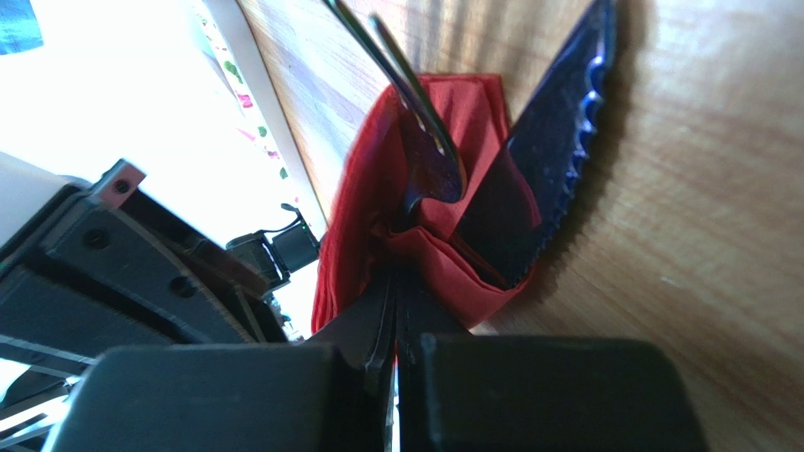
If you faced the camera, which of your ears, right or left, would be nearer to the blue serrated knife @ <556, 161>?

Left

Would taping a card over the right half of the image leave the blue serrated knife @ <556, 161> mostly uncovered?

No

